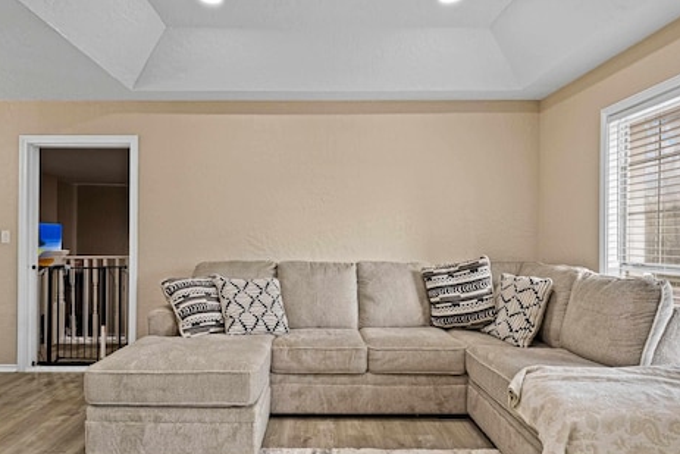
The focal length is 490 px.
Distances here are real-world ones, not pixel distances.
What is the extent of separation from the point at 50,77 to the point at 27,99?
0.78 meters

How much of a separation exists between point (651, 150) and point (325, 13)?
2.20m

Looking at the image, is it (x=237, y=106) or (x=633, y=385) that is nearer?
(x=633, y=385)

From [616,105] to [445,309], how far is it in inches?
68.9

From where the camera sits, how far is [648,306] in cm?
252

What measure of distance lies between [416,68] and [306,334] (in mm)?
2168

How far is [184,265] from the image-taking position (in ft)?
13.5

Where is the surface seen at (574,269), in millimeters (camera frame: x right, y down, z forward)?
(1520, 280, 3299)

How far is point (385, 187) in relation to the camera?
4.26 m

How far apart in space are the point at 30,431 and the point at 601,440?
299cm

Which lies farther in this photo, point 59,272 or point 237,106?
point 59,272

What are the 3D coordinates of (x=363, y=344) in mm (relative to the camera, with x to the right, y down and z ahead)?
(148, 766, 3210)

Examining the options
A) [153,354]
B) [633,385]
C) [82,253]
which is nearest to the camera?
[633,385]

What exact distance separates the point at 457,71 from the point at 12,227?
386cm

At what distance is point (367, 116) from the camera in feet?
14.0

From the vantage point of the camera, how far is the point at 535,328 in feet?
10.4

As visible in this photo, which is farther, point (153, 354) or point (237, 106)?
point (237, 106)

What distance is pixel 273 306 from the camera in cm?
345

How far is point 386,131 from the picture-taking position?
4.27m

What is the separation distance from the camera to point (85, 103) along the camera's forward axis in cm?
413

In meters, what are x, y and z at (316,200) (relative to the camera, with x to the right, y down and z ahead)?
(-0.21, -0.22, 4.21)

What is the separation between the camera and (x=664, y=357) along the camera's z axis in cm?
252

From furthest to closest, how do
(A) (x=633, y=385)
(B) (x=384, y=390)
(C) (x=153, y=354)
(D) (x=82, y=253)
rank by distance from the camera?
1. (D) (x=82, y=253)
2. (B) (x=384, y=390)
3. (C) (x=153, y=354)
4. (A) (x=633, y=385)
